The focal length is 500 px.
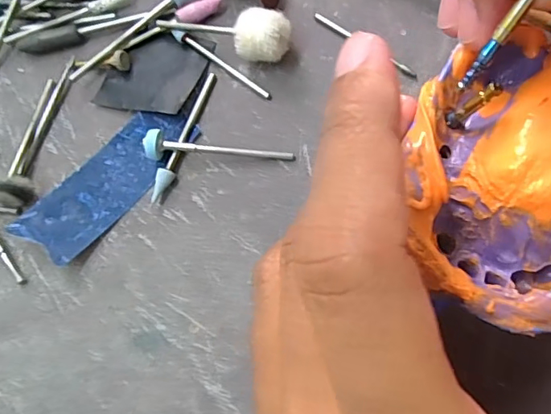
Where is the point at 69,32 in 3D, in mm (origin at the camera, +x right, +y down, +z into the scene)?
(-68, -60, 188)

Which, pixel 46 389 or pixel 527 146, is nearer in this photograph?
pixel 527 146

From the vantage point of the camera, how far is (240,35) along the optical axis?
0.551 ft

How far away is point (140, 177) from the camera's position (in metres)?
0.178

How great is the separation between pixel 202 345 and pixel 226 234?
3.5 cm

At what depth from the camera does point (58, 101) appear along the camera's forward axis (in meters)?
0.189

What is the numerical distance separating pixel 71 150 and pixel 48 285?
0.044 metres

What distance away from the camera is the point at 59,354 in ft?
0.561

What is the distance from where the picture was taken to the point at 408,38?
0.173 m

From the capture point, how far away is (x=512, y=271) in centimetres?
11.3

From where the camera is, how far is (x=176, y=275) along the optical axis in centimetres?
17.0

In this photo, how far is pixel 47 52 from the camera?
19.2 centimetres

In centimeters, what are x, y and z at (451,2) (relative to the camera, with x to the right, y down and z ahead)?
(4.5, -5.2, 12.0)

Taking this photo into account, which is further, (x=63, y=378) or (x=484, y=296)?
(x=63, y=378)

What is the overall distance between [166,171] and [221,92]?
0.109ft

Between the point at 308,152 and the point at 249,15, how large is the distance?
4.9 cm

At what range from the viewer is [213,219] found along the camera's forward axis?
6.76 inches

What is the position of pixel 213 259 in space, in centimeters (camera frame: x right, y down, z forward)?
(-1.8, 1.6, 16.9)

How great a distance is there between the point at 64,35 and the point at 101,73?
0.018m

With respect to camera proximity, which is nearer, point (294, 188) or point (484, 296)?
point (484, 296)

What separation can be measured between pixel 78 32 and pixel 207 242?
3.42 inches
